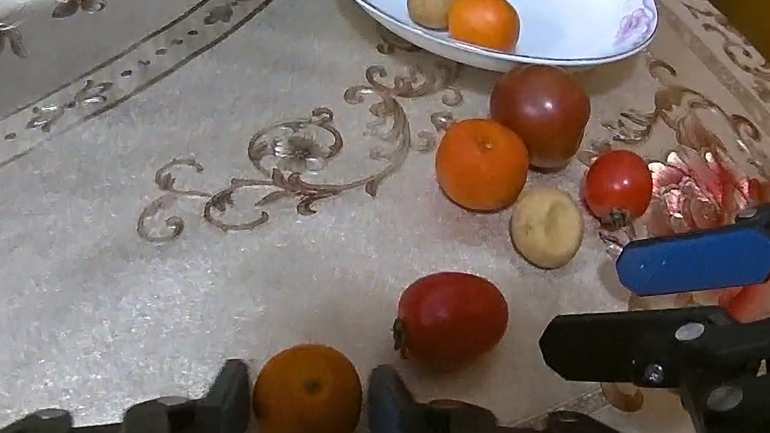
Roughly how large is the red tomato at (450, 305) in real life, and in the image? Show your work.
Physical size ≈ 2.9 cm
Endpoints: (450, 272), (450, 367)
Apparent size = 367 − 272 = 95 px
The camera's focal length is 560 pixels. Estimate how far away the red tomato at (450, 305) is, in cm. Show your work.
Depth = focal length × physical size ÷ apparent size = 560 × 2.9 ÷ 95 = 17.1 cm
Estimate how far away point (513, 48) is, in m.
0.239
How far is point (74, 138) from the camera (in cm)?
22.7
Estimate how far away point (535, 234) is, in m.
0.185
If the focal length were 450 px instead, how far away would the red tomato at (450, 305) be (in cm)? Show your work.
Depth = focal length × physical size ÷ apparent size = 450 × 2.9 ÷ 95 = 13.7 cm
